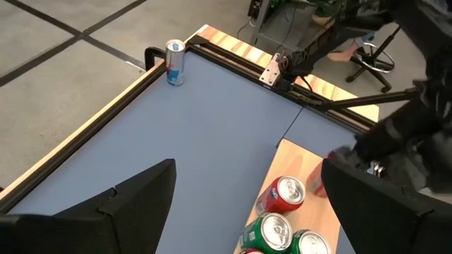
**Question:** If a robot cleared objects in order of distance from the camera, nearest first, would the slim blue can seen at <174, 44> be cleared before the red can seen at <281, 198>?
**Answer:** No.

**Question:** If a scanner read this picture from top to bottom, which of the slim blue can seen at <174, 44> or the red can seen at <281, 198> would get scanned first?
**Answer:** The slim blue can.

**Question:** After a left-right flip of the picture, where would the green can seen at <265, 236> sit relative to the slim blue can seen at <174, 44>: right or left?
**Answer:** Left.

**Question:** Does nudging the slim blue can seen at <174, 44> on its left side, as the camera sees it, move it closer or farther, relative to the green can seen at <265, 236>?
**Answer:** Closer.

